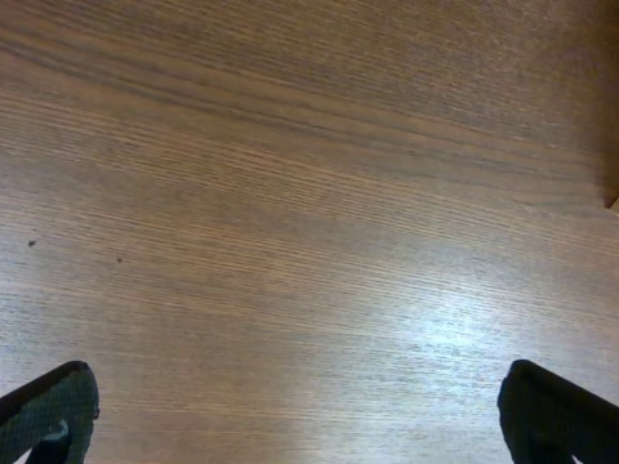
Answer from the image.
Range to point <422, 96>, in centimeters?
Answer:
about 21.0 centimeters
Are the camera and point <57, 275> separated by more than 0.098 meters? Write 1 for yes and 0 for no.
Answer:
1
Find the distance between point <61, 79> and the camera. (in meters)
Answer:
about 0.179 meters
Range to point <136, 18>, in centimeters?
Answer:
about 17.6 centimeters
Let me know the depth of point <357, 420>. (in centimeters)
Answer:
about 28.4 centimeters
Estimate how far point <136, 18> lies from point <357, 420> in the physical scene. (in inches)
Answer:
about 10.5 inches
